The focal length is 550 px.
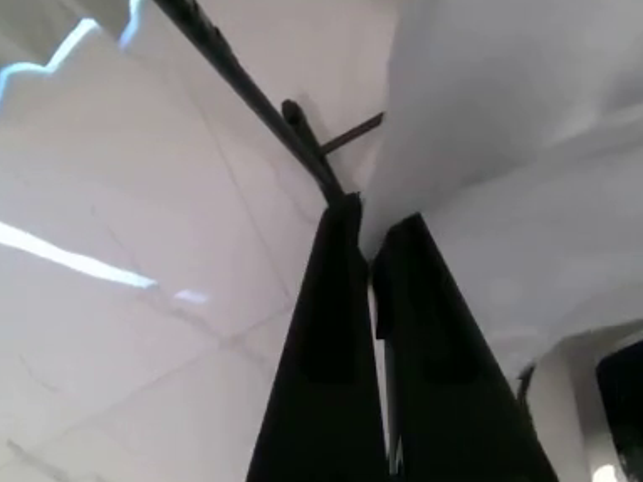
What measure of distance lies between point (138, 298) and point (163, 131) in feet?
1.205

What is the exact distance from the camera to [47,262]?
1.186m

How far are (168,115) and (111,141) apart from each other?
5.77 inches

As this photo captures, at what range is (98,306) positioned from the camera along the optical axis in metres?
1.134

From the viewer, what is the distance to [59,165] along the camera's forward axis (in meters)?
1.238

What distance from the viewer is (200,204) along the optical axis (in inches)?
44.68

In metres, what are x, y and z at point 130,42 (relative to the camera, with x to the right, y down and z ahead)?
(-0.451, -0.468, 1.266)

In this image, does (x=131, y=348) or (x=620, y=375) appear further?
(x=131, y=348)

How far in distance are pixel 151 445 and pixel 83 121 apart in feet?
2.414

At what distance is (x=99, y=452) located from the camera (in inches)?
41.64

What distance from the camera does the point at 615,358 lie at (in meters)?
0.664

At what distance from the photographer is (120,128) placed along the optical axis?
1.222 meters

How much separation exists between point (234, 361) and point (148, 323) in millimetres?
202

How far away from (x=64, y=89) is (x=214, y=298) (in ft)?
2.132

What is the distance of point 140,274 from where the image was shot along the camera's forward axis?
1.129 m

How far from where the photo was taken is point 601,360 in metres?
0.668

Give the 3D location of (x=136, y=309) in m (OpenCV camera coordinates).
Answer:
(-0.377, 0.141, 1.113)

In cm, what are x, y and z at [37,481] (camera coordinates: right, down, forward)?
(-55.9, 47.3, 107.2)

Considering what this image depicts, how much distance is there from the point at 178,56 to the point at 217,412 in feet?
2.565
